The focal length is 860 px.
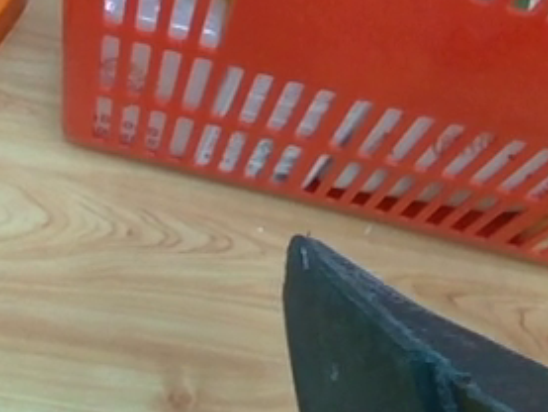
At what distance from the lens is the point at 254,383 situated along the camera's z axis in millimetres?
439

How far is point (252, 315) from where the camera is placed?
458 millimetres

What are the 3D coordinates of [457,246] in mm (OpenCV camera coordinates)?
(101, 22, 526)

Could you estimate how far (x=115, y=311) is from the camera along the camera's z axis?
0.433m

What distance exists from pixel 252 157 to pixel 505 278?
0.164m

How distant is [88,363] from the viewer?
0.415m

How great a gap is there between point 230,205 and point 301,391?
35.1 centimetres

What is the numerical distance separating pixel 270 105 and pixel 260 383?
13.7cm

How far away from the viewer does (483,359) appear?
103 mm

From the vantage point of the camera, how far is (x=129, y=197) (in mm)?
473

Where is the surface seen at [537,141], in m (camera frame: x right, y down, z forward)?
(0.117, -0.030, 0.425)

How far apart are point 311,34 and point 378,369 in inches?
10.99

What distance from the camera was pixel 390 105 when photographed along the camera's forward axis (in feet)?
1.350

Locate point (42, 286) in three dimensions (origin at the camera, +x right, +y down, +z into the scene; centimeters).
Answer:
(-11.8, 4.1, 42.7)

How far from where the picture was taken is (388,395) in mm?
106

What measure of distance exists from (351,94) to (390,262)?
0.432ft

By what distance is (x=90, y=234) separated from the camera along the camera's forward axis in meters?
0.451

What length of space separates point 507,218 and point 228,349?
167mm
